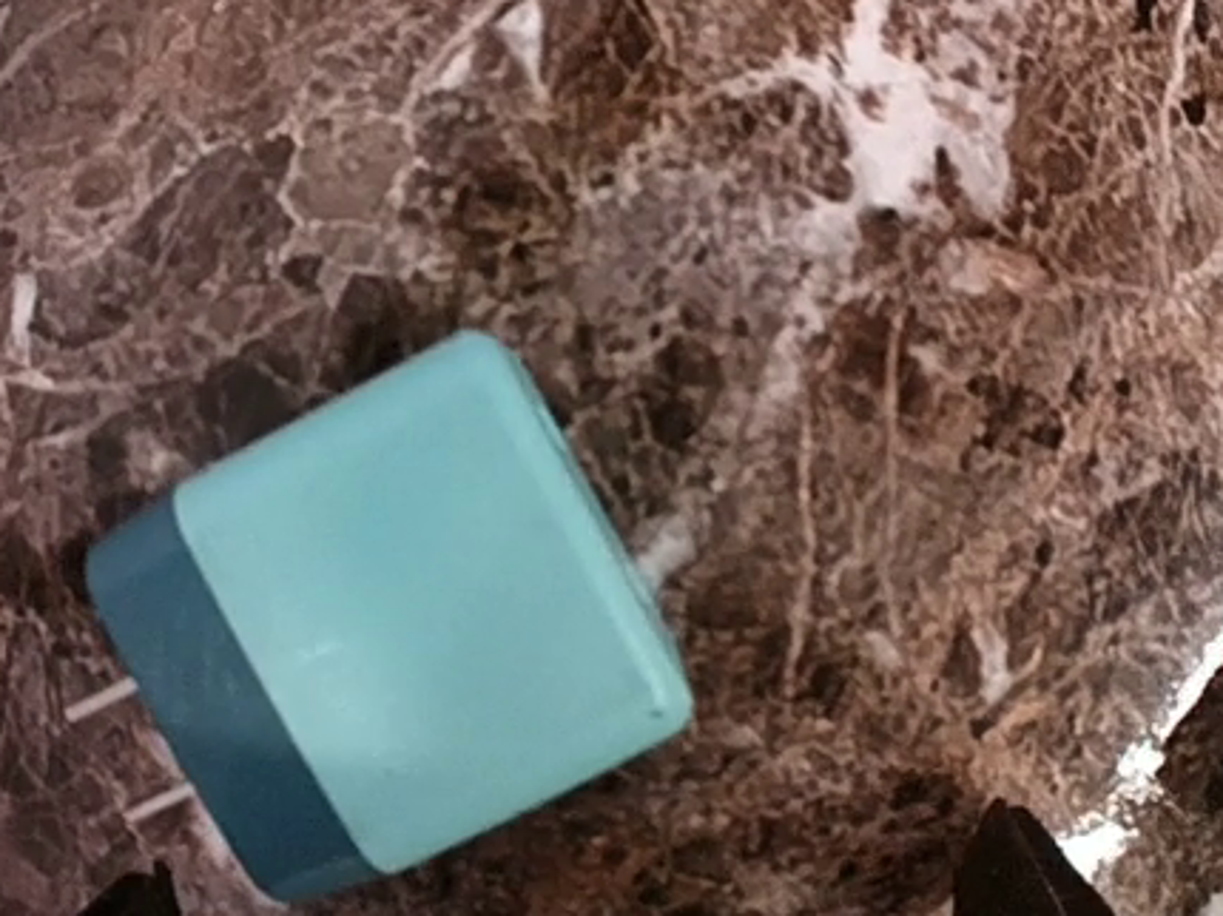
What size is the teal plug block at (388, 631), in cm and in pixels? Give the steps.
True size ~ 4.0 cm
Endpoints: (281, 433), (494, 825)
Size in pixels = sqrt((494 - 281)**2 + (825 - 433)**2) = 446 px
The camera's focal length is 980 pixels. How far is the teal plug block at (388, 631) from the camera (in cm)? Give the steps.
Depth = focal length * true size / size in pixels = 980 * 4.0 / 446 = 8.8 cm
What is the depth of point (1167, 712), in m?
0.09
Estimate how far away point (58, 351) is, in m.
0.11
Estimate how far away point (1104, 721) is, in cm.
9.4
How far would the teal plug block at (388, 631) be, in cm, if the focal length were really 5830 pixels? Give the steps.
Depth = focal length * true size / size in pixels = 5830 * 4.0 / 446 = 52.3 cm
